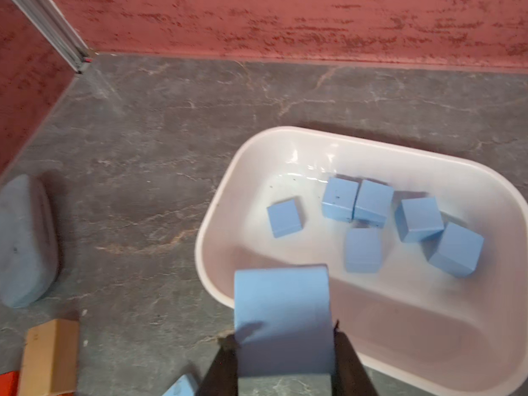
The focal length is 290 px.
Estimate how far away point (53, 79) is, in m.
0.537
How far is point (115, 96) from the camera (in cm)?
45.6
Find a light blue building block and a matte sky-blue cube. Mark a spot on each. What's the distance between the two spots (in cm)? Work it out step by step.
Light blue building block: pixel (455, 253), depth ≈ 23.5 cm
Matte sky-blue cube: pixel (342, 190), depth ≈ 27.7 cm
Difference across the image ≈ 9.7 cm
Depth difference = 27.7 - 23.5 = 4.2 cm
Straight-line distance = √(difference across the image² + depth difference²) = √(9.7² + 4.2²) = 10.6 cm
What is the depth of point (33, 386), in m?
0.244
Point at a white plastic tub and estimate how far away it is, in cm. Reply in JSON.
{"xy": [441, 331], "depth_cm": 23.6}
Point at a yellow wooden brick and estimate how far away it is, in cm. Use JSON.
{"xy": [51, 341], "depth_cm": 25.9}
